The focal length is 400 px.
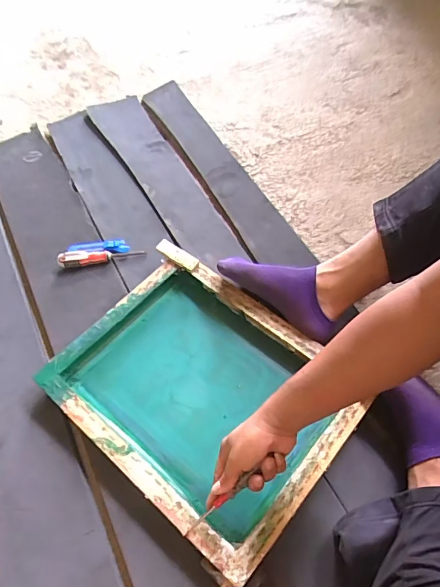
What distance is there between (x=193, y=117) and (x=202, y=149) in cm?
14.9

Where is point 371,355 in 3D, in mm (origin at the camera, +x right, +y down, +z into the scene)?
(170, 70, 435)

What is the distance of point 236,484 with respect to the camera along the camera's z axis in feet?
1.71

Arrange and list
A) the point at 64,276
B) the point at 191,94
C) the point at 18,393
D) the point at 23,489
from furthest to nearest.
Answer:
the point at 191,94 > the point at 64,276 > the point at 18,393 > the point at 23,489

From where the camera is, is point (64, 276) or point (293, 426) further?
point (64, 276)

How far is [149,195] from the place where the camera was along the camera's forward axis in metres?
0.95

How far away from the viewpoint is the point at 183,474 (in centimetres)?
60.4

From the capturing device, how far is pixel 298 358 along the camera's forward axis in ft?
2.21

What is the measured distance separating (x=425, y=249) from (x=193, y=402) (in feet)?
1.47

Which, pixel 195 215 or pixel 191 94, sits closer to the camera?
pixel 195 215

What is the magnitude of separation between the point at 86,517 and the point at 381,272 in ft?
1.96

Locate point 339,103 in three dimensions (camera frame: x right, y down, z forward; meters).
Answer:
(0.322, -0.506, 1.084)

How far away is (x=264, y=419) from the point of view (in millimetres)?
494

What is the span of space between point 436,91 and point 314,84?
1.080 feet

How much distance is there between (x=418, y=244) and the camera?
1.998 ft

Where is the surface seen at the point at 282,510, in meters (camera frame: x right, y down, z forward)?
(0.088, 0.304, 0.537)

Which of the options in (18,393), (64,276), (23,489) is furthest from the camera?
(64,276)

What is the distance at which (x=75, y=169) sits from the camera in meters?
1.03

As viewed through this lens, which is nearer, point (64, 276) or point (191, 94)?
point (64, 276)

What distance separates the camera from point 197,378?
0.69 m

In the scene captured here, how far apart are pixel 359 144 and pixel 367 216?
24.4 centimetres

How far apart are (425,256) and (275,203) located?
1.256 ft

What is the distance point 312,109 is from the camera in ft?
3.55
